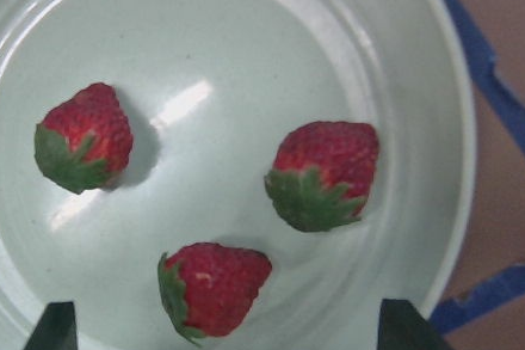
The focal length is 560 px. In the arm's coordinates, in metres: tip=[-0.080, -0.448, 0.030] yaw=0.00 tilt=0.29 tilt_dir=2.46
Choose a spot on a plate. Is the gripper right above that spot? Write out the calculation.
Plate: pixel (239, 24)
Where the gripper would land: (230, 319)
Gap right in the picture ≈ 0.001 m
Gap up in the picture ≈ 0.091 m
Picture right, in the arm's axes = (cos(yaw), sin(yaw)) = (cos(0.00), sin(0.00)) = (1.000, 0.000)
Picture up, in the arm's axes = (-sin(yaw), cos(yaw)) = (0.000, 1.000)
Move = gap right × picture right + gap up × picture up = 0.001 × (1.000, 0.000) + 0.091 × (0.000, 1.000) = (0.001, 0.091) m
Target = tip + move = (-0.080, -0.448) + (0.001, 0.091) = (-0.079, -0.357) m
Length of the move = √(0.001² + 0.091²) = 0.091 m
Lined up (within 0.02 m)? 0.091 ≥ 0.02, so no
